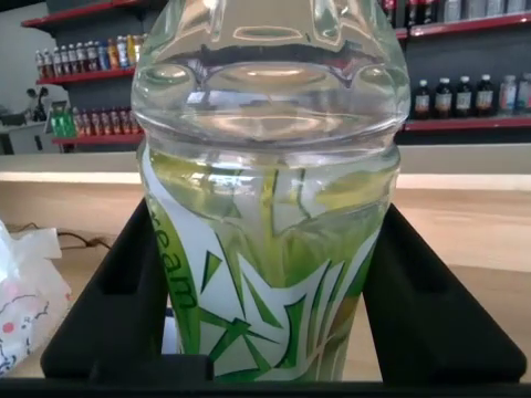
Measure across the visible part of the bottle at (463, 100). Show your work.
Physical span: about 17.3 cm
Opposite edges: (463, 76), (463, 116)
Span in the image = 116 - 76 = 40 px
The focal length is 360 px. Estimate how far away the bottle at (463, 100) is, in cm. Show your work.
Depth = focal length * physical span / span in the image = 360 * 17.3 / 40 = 155.7 cm
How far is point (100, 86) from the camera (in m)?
2.322
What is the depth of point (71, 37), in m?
2.220
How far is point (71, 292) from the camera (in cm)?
53.8
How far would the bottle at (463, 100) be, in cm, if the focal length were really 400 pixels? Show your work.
Depth = focal length * physical span / span in the image = 400 * 17.3 / 40 = 173.0 cm
